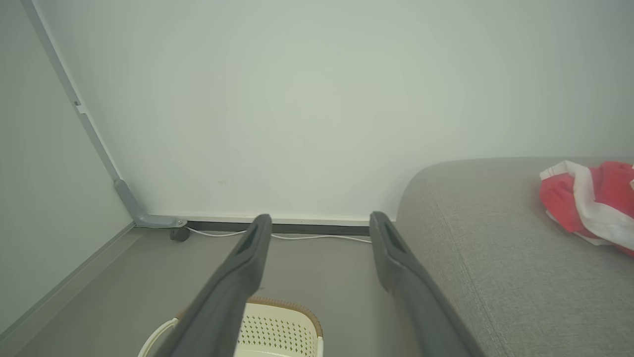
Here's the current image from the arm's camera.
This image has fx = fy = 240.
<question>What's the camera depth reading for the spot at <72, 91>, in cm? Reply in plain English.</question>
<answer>Looks like 70.6 centimetres.</answer>
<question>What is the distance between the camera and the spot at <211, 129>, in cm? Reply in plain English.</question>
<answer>I'd say 73.8 centimetres.</answer>
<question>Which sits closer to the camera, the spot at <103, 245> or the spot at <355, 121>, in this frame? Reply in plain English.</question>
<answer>The spot at <355, 121> is the nearer one.</answer>
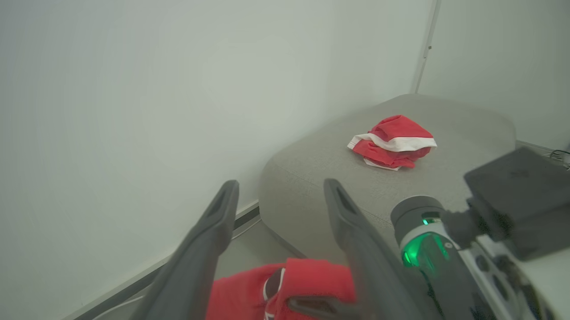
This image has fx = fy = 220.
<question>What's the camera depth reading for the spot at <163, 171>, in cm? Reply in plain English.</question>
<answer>Looks like 55.5 centimetres.</answer>
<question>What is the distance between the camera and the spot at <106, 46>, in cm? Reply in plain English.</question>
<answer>I'd say 37.8 centimetres.</answer>
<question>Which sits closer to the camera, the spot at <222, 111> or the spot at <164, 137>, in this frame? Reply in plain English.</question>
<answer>The spot at <164, 137> is the nearer one.</answer>
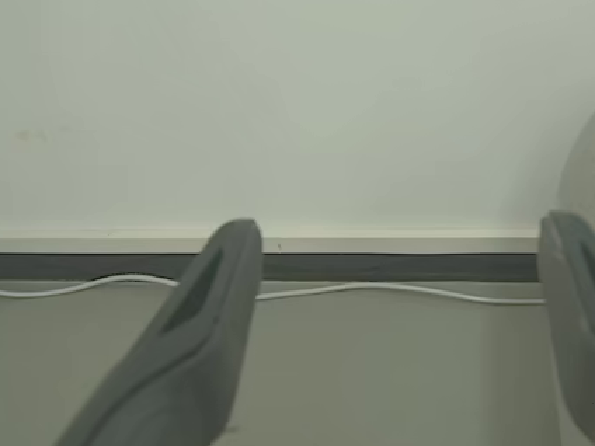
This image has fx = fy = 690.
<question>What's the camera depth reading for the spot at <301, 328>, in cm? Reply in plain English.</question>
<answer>Looks like 80.6 centimetres.</answer>
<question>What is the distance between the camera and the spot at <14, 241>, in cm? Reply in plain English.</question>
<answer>I'd say 92.3 centimetres.</answer>
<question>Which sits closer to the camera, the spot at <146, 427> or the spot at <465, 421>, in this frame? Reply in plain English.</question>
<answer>The spot at <146, 427> is the nearer one.</answer>
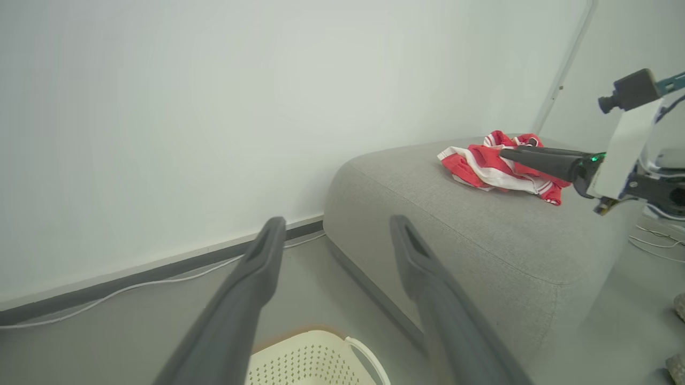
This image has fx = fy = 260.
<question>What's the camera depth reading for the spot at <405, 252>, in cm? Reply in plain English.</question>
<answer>Looks like 9.2 centimetres.</answer>
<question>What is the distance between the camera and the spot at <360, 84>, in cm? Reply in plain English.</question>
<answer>I'd say 73.7 centimetres.</answer>
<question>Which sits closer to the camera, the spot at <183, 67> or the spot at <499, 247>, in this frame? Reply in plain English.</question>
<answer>The spot at <499, 247> is the nearer one.</answer>
